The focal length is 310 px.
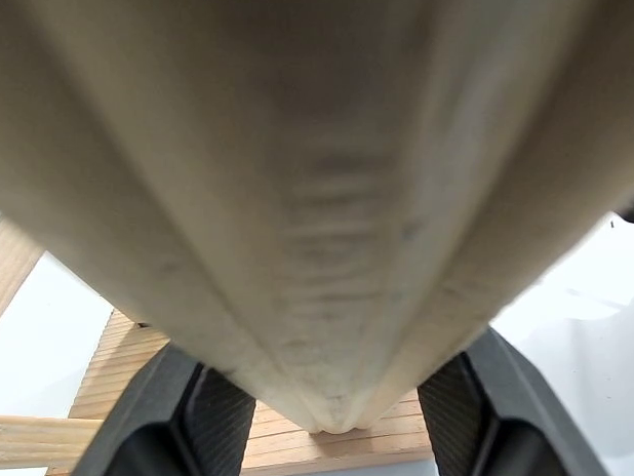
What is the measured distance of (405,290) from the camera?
0.046 metres

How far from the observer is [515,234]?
40mm

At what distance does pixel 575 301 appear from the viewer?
0.647 ft

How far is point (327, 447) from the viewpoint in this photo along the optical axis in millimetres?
126

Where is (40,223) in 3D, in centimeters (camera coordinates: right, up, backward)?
(-3.4, 0.2, -4.0)

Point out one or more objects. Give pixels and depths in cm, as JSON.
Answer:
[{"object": "short leg", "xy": [317, 200], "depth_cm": 3.7}]

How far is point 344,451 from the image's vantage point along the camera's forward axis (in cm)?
12.5

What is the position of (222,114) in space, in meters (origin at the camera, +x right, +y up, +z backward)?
(-0.010, 0.013, -0.034)

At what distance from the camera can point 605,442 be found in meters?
0.144

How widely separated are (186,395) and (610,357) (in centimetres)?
23.1

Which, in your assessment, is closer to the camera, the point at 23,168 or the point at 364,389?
the point at 23,168

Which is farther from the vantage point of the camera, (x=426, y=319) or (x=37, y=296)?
(x=37, y=296)

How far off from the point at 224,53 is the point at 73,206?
0.025m

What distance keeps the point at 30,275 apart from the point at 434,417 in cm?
39.4

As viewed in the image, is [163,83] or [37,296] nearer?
[163,83]

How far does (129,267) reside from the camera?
0.044 meters

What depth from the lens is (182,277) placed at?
0.146 ft

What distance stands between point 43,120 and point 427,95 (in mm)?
40
